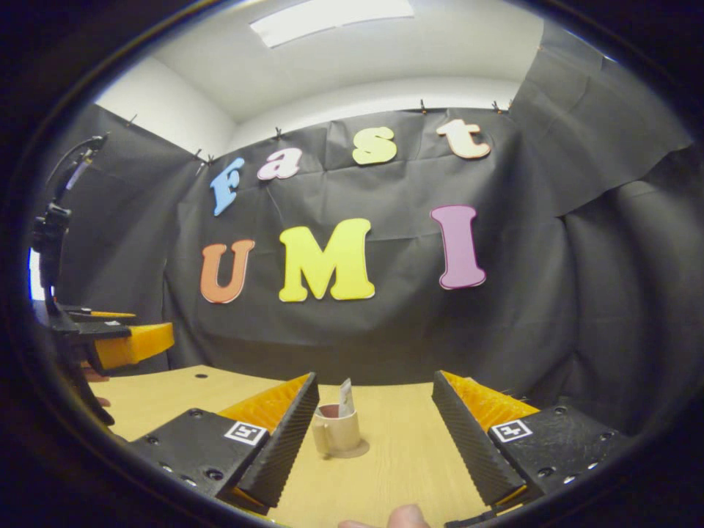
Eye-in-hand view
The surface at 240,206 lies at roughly 109cm from the camera.
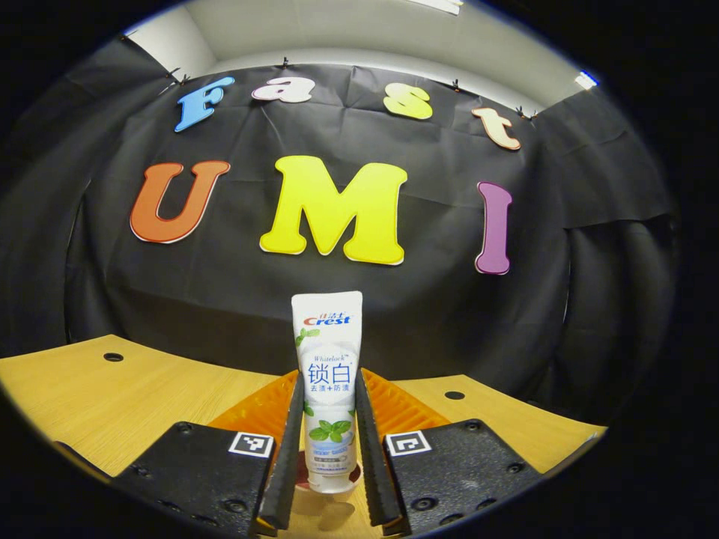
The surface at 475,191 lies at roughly 64cm from the camera.
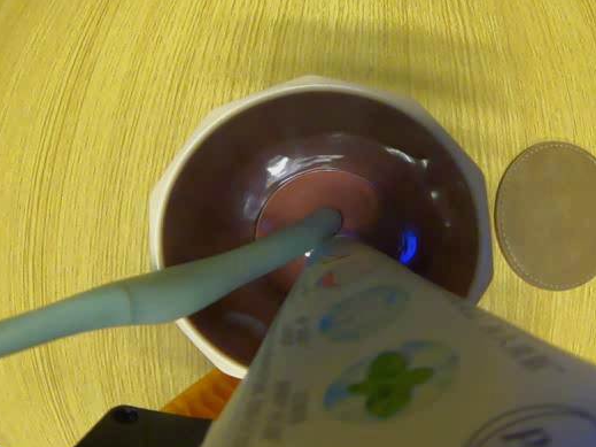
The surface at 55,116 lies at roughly 21cm from the camera.
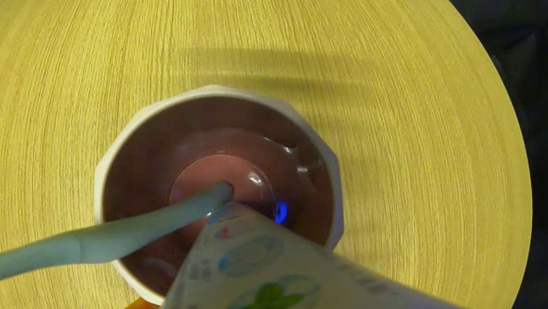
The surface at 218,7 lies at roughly 26cm from the camera.
